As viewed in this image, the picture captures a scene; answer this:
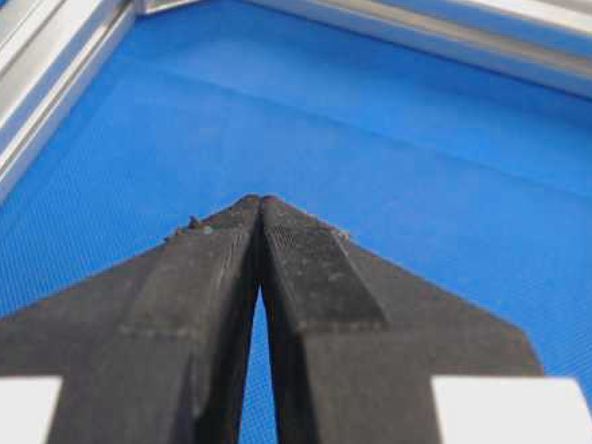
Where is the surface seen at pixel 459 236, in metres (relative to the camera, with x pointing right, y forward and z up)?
(0.051, 0.273, -0.004)

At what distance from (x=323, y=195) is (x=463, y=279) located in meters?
0.051

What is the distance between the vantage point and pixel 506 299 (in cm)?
26.0

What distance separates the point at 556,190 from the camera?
288 millimetres

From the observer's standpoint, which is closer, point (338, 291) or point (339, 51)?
point (338, 291)

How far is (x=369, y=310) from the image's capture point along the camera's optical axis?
8.6 centimetres

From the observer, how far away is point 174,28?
12.75 inches

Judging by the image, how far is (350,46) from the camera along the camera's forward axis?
32.5cm

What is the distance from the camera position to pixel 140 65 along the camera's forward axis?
31.0cm

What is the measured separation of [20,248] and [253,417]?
89 mm

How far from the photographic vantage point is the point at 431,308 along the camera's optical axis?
0.086 m

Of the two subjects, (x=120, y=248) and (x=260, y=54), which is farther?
(x=260, y=54)

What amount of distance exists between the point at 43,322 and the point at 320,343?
27mm

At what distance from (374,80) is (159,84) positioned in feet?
0.258

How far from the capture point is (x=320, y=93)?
0.308m

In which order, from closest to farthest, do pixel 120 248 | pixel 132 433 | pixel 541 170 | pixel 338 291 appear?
pixel 132 433
pixel 338 291
pixel 120 248
pixel 541 170

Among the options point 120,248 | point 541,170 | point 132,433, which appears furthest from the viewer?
point 541,170

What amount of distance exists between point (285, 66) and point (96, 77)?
7.0cm

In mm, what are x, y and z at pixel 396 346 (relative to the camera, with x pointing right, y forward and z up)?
(9, 77, -11)

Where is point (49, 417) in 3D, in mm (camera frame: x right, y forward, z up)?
(-19, 67, -15)

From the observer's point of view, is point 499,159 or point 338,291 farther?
point 499,159

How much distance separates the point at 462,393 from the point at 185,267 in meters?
0.042

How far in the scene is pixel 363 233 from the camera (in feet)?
0.887
